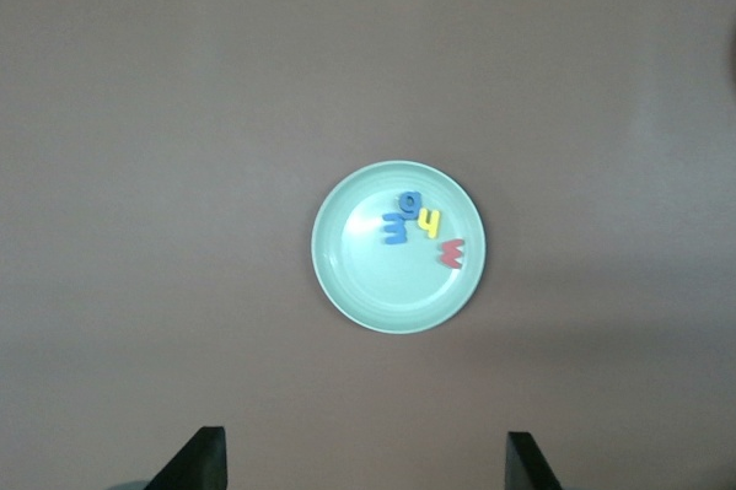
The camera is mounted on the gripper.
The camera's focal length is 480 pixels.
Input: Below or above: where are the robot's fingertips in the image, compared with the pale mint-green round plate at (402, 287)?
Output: below
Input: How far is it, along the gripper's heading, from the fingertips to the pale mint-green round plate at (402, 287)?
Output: 41.1 centimeters
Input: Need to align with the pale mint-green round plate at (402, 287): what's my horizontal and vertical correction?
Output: 1.6 centimeters right and 1.1 centimeters up
